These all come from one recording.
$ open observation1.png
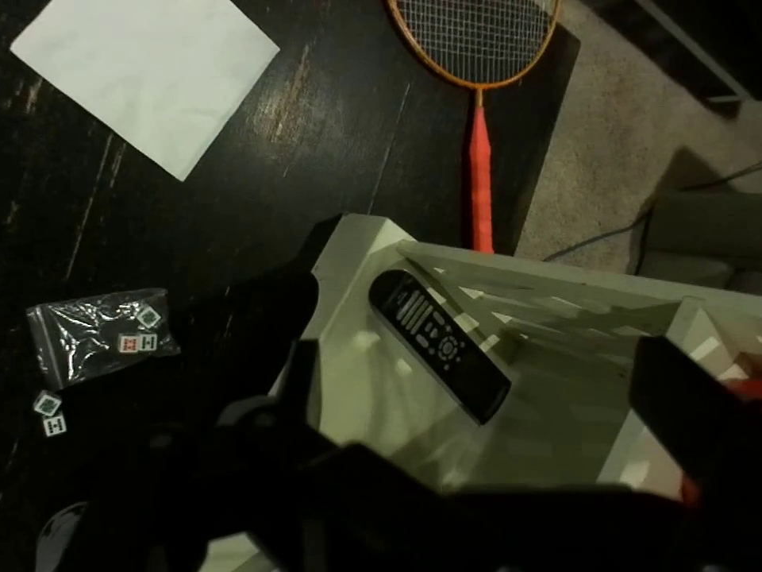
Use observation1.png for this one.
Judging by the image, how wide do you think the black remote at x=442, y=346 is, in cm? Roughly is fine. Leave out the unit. 6
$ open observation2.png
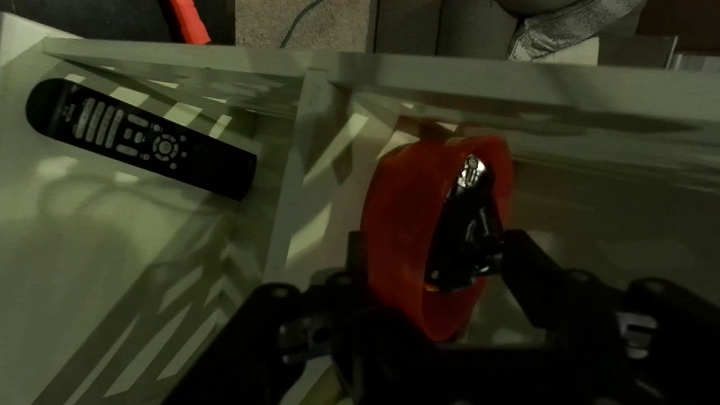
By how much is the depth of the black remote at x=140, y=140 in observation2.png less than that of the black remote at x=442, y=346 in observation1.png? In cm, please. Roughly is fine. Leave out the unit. 22
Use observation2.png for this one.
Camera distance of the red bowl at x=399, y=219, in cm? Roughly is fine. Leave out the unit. 20
